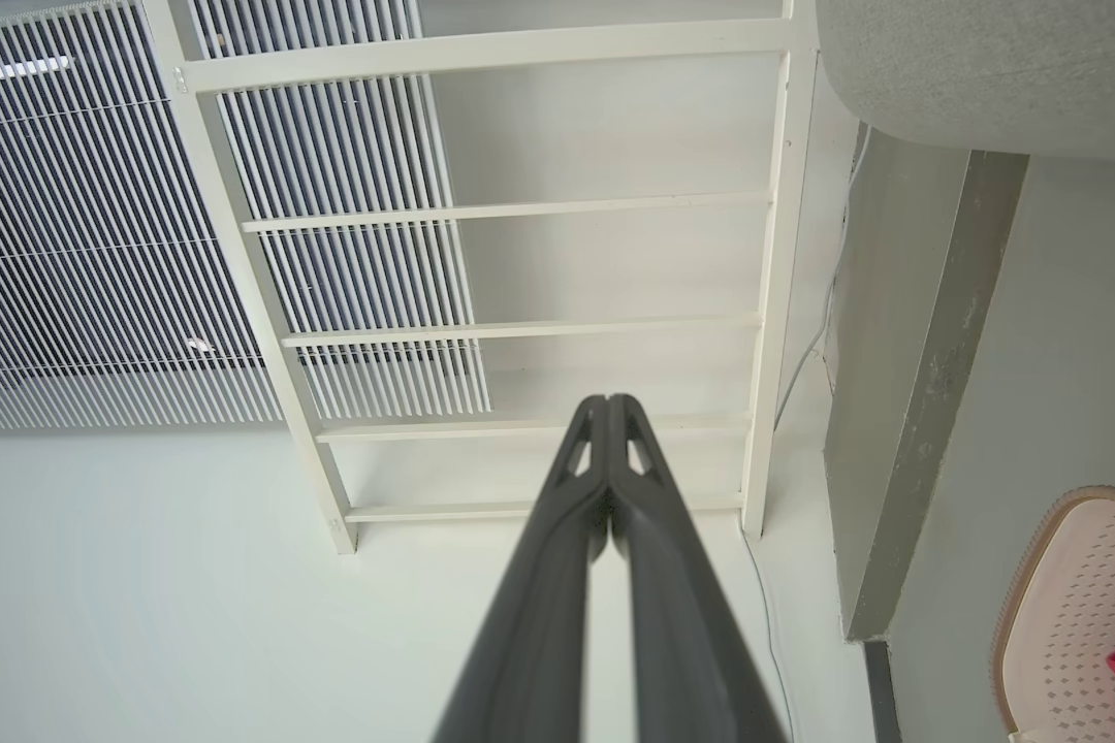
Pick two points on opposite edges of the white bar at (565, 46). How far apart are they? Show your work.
True size ≈ 83.4 cm
Opposite edges: (182, 74), (791, 30)
Size in the image = √((791 - 182)² + (74 - 30)²) = 611 px
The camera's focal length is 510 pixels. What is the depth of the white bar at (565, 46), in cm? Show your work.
Depth = focal length · true size / size in the image = 510 · 83.4 / 611 = 69.6 cm
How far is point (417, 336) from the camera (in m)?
0.855
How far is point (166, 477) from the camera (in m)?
1.103
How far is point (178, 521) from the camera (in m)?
1.066
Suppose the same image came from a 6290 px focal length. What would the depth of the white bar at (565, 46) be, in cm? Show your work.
Depth = focal length · true size / size in the image = 6290 · 83.4 / 611 = 858.6 cm
